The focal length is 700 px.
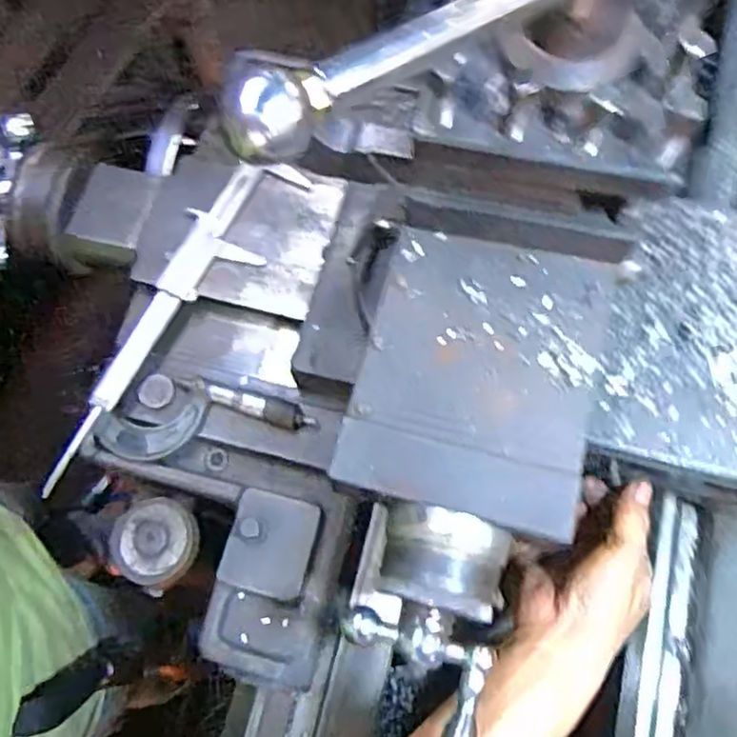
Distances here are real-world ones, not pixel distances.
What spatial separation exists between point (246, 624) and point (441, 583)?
172mm

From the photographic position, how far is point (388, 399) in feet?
1.26

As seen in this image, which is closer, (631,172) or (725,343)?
(631,172)

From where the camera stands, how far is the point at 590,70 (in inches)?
13.01

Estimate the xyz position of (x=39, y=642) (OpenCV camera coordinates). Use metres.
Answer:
(-0.257, 0.214, 0.549)

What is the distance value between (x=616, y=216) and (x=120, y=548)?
39.1cm

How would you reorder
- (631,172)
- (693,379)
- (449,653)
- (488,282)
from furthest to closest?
1. (693,379)
2. (488,282)
3. (449,653)
4. (631,172)

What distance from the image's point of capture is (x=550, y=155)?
337mm

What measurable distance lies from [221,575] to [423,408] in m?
0.19

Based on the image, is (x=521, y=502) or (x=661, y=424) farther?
(x=661, y=424)

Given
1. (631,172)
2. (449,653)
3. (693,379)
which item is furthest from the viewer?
(693,379)

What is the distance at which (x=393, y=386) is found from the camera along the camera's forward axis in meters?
0.39

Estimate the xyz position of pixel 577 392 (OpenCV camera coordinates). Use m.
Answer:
(0.115, 0.013, 0.386)

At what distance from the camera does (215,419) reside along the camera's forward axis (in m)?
0.49

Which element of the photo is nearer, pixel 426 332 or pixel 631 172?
pixel 631 172

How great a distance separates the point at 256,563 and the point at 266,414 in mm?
99

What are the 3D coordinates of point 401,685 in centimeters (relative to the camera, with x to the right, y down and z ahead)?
(2.2, 21.6, 48.0)

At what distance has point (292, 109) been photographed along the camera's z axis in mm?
233

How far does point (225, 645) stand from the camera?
45.5 centimetres

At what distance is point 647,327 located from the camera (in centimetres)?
45.9

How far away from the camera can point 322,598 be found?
18.69 inches

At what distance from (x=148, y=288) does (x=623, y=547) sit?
369 millimetres

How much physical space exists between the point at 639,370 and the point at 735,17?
440mm
